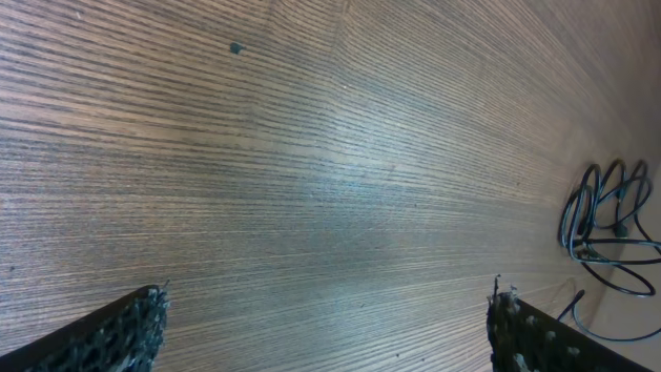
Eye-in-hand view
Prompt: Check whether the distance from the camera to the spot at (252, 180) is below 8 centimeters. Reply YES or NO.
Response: NO

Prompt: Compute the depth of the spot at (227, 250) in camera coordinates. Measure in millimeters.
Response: 166 millimeters

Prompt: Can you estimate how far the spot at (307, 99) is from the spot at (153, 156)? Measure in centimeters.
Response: 7.4 centimeters

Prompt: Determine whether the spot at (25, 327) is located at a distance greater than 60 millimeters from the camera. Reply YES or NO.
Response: YES

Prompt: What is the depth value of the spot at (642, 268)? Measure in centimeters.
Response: 74.2 centimeters

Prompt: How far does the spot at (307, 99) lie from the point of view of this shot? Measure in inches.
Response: 6.6 inches

